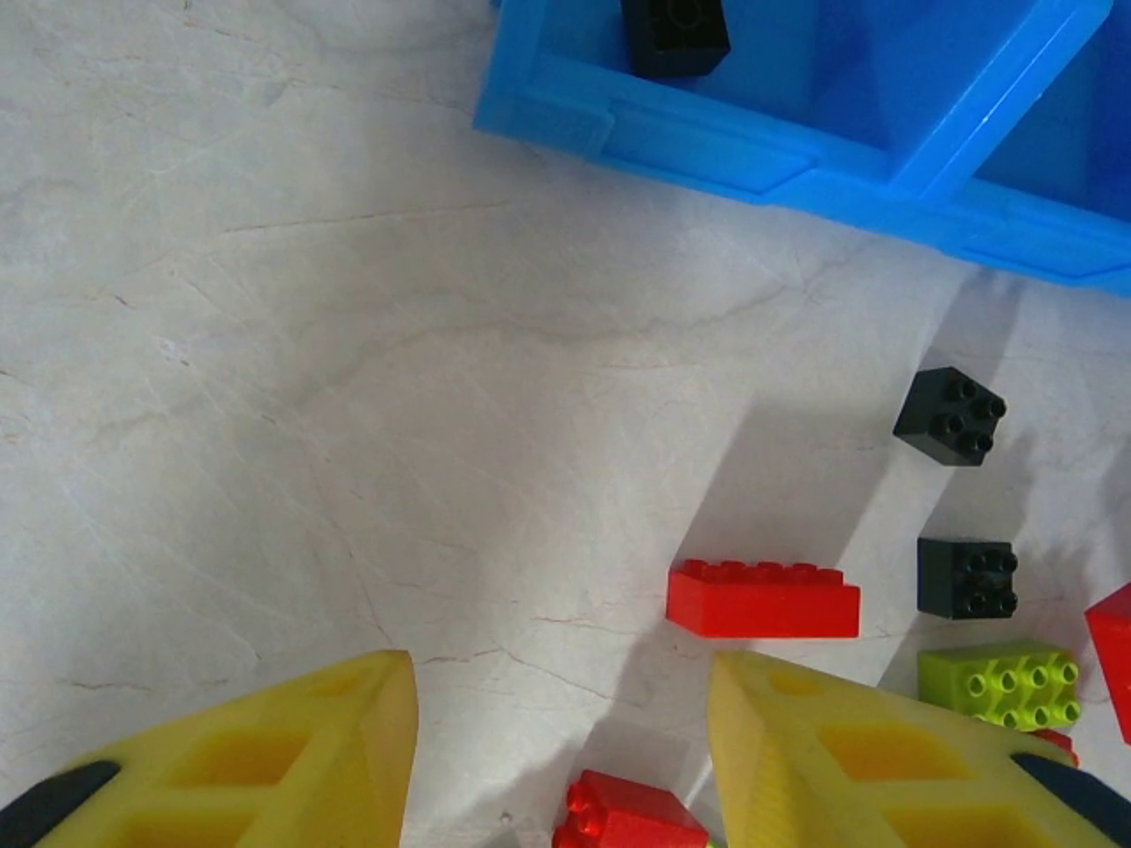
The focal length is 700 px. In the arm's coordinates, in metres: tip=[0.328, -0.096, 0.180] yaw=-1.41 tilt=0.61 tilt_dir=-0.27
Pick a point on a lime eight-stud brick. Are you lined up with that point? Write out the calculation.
Lime eight-stud brick: at (1011, 684)
Spot straight below the gripper: (430, 567)
Offset right in the picture ~ 0.234 m
Offset up in the picture ~ -0.053 m
Picture right, in the arm's axes = (cos(yaw), sin(yaw)) = (cos(-1.41), sin(-1.41)) = (0.160, -0.987)
Picture up, in the arm's axes = (-sin(yaw), cos(yaw)) = (0.987, 0.160)
Move = offset right * picture right + offset up * picture up = 0.234 * (0.160, -0.987) + (-0.053) * (0.987, 0.160) = (-0.015, -0.239) m
Goal = tip + move = (0.328, -0.096) + (-0.015, -0.239) = (0.313, -0.335) m
Distance to move = sqrt((-0.015)**2 + (-0.239)**2) = 0.239 m
Lined up (within 0.02 m)? 0.239 >= 0.02, so no
